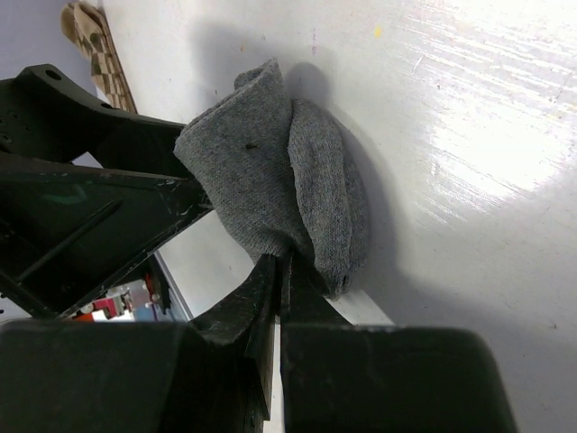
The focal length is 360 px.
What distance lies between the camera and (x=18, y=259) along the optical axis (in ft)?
0.46

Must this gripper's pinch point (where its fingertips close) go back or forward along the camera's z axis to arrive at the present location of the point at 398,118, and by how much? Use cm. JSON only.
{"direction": "back", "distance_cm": 4.0}

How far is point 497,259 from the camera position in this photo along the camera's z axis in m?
0.09

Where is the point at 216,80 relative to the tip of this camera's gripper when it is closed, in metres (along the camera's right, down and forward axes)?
(-0.041, -0.097, 0.058)

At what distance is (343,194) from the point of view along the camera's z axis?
126 mm

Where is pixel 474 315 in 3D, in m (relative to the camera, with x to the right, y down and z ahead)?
(0.053, 0.030, 0.104)

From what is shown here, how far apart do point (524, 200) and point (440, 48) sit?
0.146 feet

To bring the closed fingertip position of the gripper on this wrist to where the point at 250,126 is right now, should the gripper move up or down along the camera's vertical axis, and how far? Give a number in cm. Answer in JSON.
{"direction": "up", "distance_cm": 5.1}

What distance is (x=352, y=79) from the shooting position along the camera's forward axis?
12.1cm

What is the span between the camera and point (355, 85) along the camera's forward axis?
0.12m

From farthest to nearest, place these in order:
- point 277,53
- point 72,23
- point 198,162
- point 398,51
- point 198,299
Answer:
point 72,23
point 198,299
point 277,53
point 198,162
point 398,51

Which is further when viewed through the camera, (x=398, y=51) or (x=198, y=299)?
(x=198, y=299)

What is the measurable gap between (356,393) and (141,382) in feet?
0.06

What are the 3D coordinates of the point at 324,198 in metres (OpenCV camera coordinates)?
(0.010, -0.006, 0.126)

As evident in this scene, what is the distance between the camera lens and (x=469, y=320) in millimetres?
106

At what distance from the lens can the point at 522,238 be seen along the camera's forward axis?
87 mm

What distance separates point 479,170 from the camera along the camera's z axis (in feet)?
0.30

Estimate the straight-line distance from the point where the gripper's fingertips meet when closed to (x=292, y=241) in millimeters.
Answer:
12

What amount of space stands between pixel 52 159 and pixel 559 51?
0.719ft

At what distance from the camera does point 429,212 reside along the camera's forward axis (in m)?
0.11

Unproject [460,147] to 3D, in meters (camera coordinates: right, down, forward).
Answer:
(0.044, -0.018, 0.095)

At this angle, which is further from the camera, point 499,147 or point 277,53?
point 277,53

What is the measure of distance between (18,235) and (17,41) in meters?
0.60

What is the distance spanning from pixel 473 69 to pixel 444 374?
81 millimetres

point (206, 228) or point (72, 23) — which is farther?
point (72, 23)

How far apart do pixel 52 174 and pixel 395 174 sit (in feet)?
0.40

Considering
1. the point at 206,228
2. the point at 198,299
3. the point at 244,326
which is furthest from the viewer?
the point at 198,299
